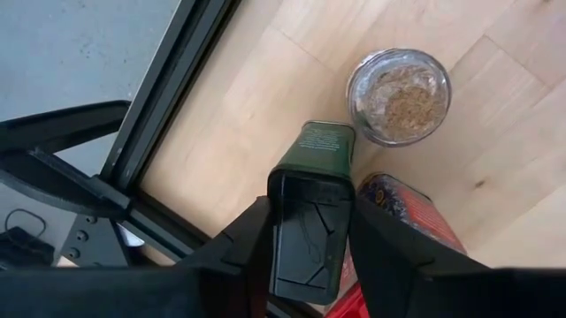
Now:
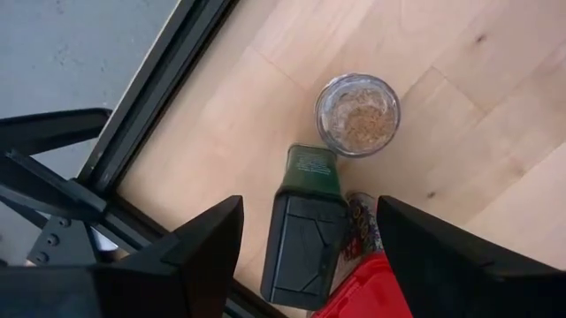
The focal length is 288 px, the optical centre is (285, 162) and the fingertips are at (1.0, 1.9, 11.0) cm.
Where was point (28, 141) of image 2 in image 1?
[50, 139]
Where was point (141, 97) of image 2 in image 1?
[158, 86]
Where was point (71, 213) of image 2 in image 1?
[96, 210]
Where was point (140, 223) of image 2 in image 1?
[163, 218]
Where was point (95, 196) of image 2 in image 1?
[119, 193]
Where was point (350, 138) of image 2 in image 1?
[391, 125]
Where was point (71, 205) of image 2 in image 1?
[96, 203]
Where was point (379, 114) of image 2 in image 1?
[427, 96]
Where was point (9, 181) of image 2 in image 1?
[34, 181]
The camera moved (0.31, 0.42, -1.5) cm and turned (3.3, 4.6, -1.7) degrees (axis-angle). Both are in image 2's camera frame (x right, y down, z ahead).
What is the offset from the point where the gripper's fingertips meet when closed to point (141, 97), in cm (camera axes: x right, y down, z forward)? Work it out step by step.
Match in image 1: (158, 86)
Lens distortion: small
With the camera's turn undone = (158, 86) rotated by (-3.3, -4.6, 1.7) degrees = (134, 97)
Disparity in x = 134 − 141 = -7 px, too small to triangulate
Estimated depth ≈ 17.3 cm
Right of the camera = (x − centre x) × depth ÷ focal length = (141 − 285) × 17.3 ÷ 288 = -8.7 cm
Down from the camera = (y − centre y) × depth ÷ focal length = (97 − 162) × 17.3 ÷ 288 = -3.9 cm
From the fingertips = (right, down, depth) − fingertips = (-8.7, -3.9, 17.3) − (1.0, 1.9, 11.0) = (-9.7, -5.8, 6.3) cm
Between the fingers? no
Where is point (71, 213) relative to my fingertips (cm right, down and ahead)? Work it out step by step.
Match in image 1: (96, 210)
Lens distortion: small
With the camera's turn undone = (96, 210) rotated by (-3.3, -4.6, 1.7) degrees = (57, 224)
Disparity in x = 57 − 71 = -14 px
Pixels from centre = 57 − 285 = -228 px
Depth = (focal length × move right − pixels from centre × move ahead) ÷ disparity = (288 × 0.31 − (-228) × (-1.5)) ÷ (-14) = (89.28 − 342) ÷ (-14) = -252.72 ÷ (-14) = 18.1 cm
Right of the camera ≈ -13.7 cm
Down from the camera ≈ 3.3 cm
From the fingertips = (right, down, depth) − fingertips = (-13.7, 3.3, 18.1) − (1.0, 1.9, 11.0) = (-14.7, 1.4, 7.1) cm
Between the fingers? no
